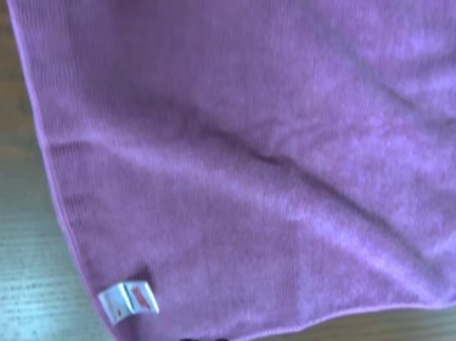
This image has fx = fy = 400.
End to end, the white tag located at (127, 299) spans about 30 millimeters.
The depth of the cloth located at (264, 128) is 239 millimeters.
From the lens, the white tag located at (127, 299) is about 239 millimeters away.
